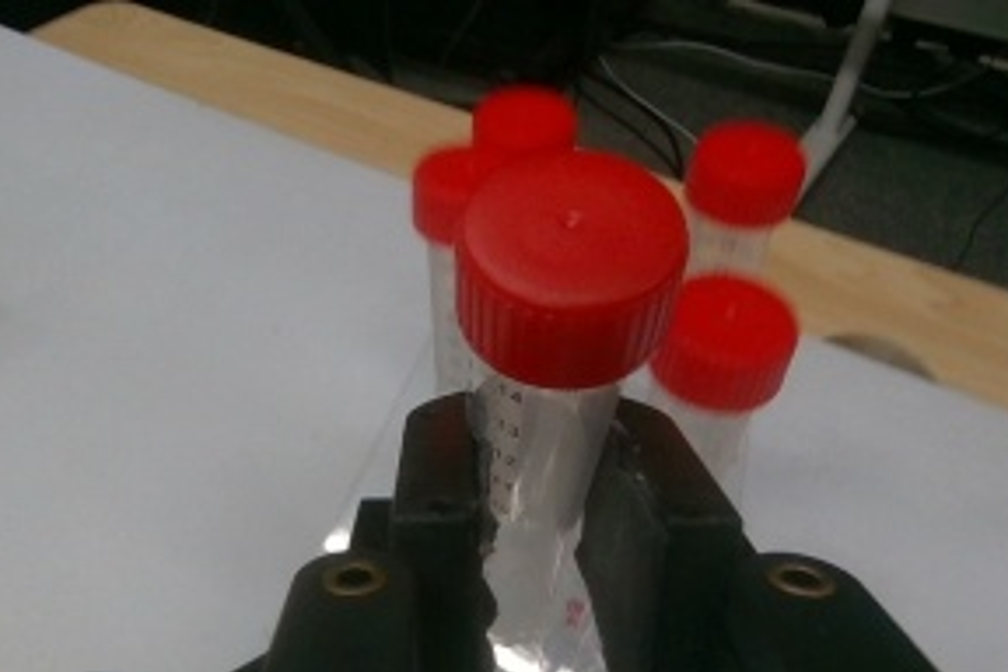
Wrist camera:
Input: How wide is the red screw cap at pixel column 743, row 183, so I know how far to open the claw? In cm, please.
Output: roughly 2.0 centimetres
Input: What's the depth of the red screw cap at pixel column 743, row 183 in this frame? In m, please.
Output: roughly 0.138 metres
